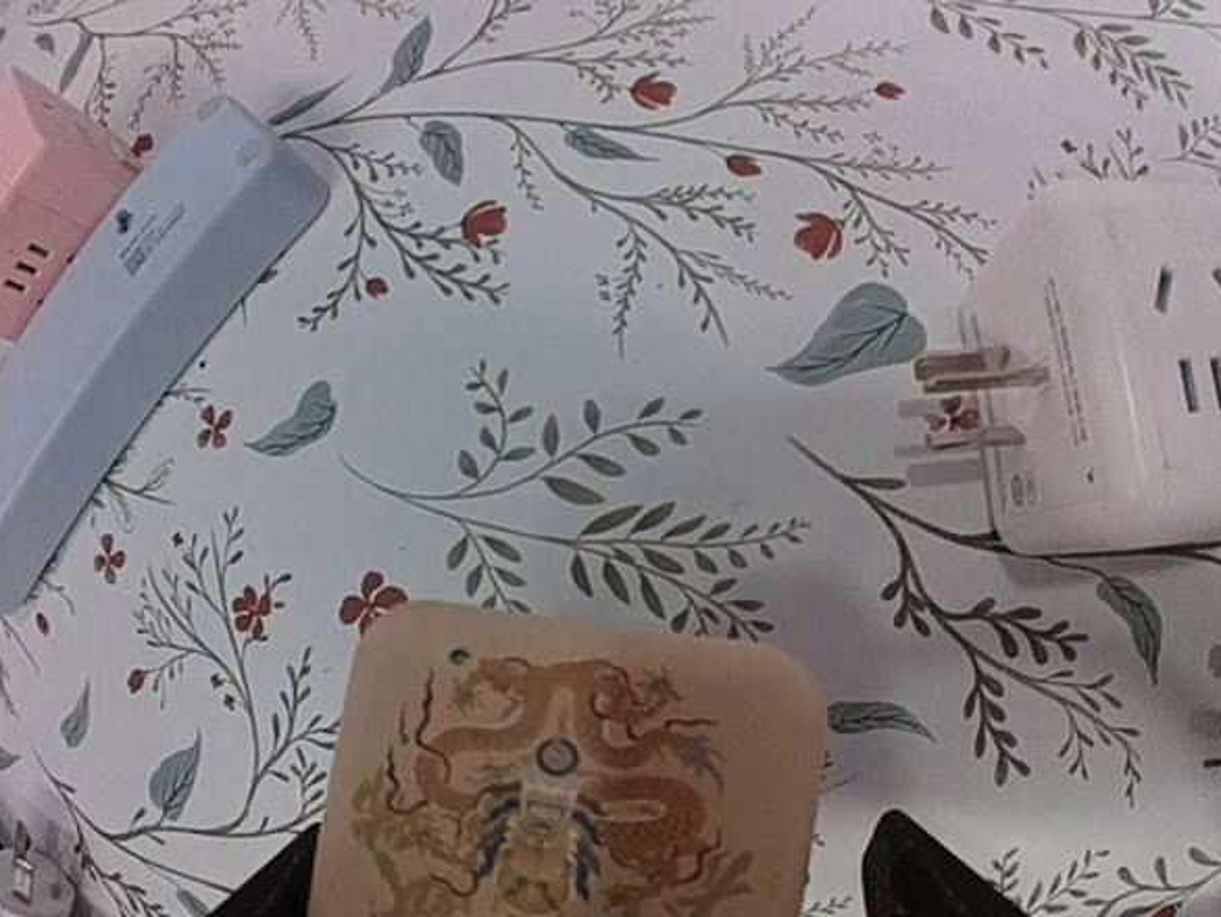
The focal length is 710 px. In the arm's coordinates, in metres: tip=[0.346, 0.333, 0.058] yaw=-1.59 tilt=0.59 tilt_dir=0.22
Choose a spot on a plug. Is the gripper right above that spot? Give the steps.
Plug: pixel (1109, 365)
Spot straight below the gripper: (605, 863)
Offset right in the picture ≈ 0.074 m
Offset up in the picture ≈ 0.066 m
Picture right, in the arm's axes = (cos(yaw), sin(yaw)) = (cos(-1.59), sin(-1.59)) = (-0.019, -1.000)
Picture up, in the arm's axes = (-sin(yaw), cos(yaw)) = (1.000, -0.019)
Move = offset right × picture right + offset up × picture up = 0.074 × (-0.019, -1.000) + 0.066 × (1.000, -0.019) = (0.065, -0.075) m
New position = tip + move = (0.346, 0.333) + (0.065, -0.075) = (0.411, 0.258) m
Length of the move = √(0.065² + (-0.075)²) = 0.099 m
Lined up (within 0.02 m)? 0.099 ≥ 0.02, so no
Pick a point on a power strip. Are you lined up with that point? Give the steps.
Power strip: pixel (221, 203)
Spot straight below the gripper: (605, 863)
Offset right in the picture ≈ -0.092 m
Offset up in the picture ≈ 0.131 m
Picture right, in the arm's axes = (cos(yaw), sin(yaw)) = (cos(-1.59), sin(-1.59)) = (-0.019, -1.000)
Picture up, in the arm's axes = (-sin(yaw), cos(yaw)) = (1.000, -0.019)
Move = offset right × picture right + offset up × picture up = -0.092 × (-0.019, -1.000) + 0.131 × (1.000, -0.019) = (0.133, 0.090) m
New position = tip + move = (0.346, 0.333) + (0.133, 0.090) = (0.479, 0.423) m
Length of the move = √(0.133² + 0.090²) = 0.161 m
Lined up (within 0.02 m)? 0.161 ≥ 0.02, so no
